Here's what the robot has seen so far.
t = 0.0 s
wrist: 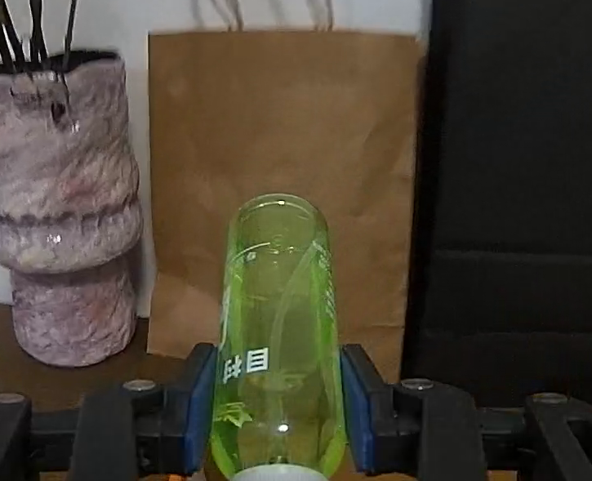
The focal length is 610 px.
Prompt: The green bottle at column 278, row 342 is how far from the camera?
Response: About 13.9cm from the camera.

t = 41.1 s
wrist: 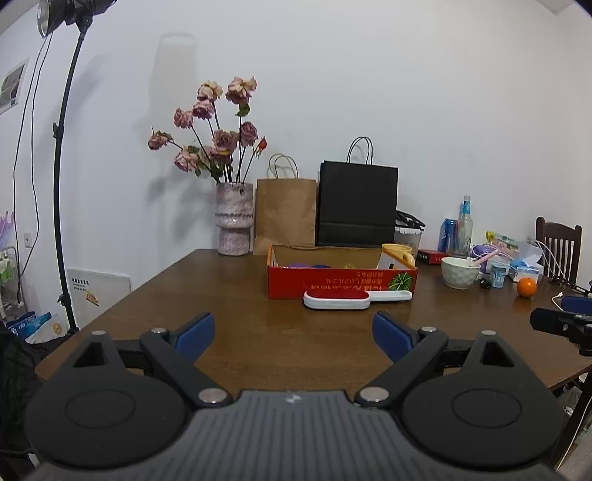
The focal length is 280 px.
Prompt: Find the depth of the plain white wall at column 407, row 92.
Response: About 89.3cm.

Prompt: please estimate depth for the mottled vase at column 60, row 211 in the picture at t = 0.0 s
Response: Somewhere near 40.8cm.

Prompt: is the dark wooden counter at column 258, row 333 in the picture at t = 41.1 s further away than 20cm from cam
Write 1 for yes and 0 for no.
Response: 1

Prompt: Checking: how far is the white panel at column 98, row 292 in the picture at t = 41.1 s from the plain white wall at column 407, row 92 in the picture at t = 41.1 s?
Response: Best guess: 160.5cm.

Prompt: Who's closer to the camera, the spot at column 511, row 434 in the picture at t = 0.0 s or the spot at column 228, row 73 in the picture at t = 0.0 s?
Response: The spot at column 511, row 434 in the picture at t = 0.0 s is the nearer one.

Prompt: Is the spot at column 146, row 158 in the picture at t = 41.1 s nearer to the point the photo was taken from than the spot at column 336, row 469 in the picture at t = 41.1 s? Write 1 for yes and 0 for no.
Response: 0

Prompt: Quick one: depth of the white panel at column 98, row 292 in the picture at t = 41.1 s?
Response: Roughly 106.3cm from the viewpoint.

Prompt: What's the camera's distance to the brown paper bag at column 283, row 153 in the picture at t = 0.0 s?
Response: About 43.9cm from the camera.

